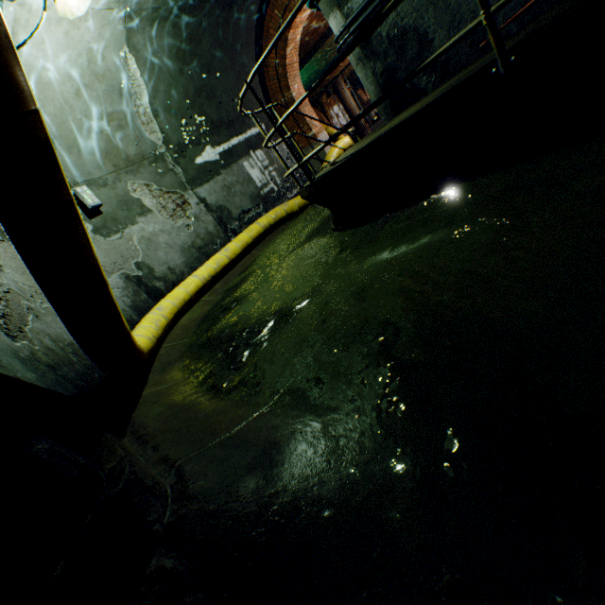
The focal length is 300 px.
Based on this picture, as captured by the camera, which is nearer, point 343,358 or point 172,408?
point 343,358

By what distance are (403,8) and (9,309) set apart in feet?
16.8

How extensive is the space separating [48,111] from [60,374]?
451cm

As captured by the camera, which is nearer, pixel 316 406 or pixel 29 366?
pixel 316 406

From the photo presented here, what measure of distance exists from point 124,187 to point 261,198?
355 centimetres

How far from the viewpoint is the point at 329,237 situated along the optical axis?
479 cm

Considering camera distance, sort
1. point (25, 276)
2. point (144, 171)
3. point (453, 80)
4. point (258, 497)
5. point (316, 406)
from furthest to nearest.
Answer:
point (144, 171) > point (25, 276) > point (453, 80) > point (316, 406) > point (258, 497)

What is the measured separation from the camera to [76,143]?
523cm

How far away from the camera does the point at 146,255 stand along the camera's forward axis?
19.4 ft

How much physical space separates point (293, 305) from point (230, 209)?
502cm

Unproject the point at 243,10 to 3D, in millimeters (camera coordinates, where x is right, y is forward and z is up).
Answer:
(-1402, 7176, 6918)

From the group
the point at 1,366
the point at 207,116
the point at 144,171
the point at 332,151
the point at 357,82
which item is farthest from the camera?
the point at 357,82

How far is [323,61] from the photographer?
53.9 feet

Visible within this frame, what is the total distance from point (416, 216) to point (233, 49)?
25.2ft

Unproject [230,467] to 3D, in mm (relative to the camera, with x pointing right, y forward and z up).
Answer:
(-326, 1364, -744)

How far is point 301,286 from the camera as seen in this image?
13.6 ft

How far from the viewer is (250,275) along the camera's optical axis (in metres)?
6.32

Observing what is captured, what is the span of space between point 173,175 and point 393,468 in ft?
24.5

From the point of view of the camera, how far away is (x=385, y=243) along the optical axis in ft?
11.5

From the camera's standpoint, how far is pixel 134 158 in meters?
6.21

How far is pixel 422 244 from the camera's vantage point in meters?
2.89

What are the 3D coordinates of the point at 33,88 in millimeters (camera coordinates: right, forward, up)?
(-3966, 4461, 3158)

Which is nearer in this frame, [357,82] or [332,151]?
[332,151]
